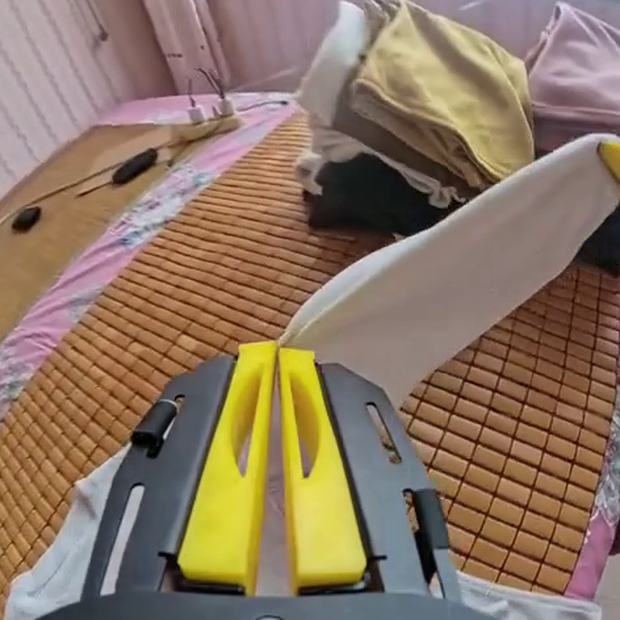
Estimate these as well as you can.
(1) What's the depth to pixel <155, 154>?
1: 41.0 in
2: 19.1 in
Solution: 1
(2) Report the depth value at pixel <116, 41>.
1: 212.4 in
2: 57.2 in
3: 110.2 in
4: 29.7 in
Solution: 2
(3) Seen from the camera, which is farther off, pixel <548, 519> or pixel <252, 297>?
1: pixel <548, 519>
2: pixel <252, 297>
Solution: 2
